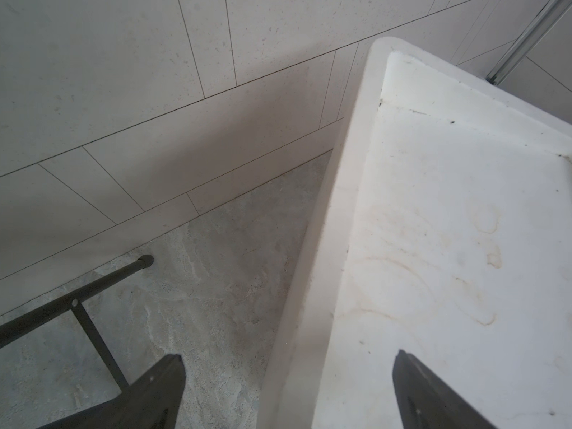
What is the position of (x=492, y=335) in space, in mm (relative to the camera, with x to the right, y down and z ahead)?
(117, 64, 131)

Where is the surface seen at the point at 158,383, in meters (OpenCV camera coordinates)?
(-0.040, 0.050, 0.075)

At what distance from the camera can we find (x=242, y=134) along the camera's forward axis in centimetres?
32.3

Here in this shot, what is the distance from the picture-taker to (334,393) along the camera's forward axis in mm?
114

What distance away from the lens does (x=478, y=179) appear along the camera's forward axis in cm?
17.5

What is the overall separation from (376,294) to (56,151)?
284 mm

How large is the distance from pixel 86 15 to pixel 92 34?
0.42 inches

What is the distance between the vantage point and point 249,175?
39.6 centimetres

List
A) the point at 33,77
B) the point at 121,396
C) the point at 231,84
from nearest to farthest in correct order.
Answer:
the point at 121,396 → the point at 33,77 → the point at 231,84

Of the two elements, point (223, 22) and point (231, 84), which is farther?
point (231, 84)

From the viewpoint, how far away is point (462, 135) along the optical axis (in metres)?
0.191

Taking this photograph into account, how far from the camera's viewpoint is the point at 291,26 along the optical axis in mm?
249

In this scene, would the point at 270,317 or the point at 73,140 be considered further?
the point at 270,317

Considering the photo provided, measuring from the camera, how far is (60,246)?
29.8cm

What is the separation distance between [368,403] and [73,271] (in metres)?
0.411

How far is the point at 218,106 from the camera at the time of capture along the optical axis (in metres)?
0.273

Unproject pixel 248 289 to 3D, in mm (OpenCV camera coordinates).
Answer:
(-58, 107, 364)

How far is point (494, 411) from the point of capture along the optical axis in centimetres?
11.6

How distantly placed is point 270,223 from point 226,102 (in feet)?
0.634

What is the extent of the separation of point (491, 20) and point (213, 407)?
0.742 m

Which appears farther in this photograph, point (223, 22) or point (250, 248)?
point (250, 248)

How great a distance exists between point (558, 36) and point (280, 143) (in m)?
0.655

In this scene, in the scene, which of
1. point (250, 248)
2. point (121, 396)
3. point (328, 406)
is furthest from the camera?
point (250, 248)
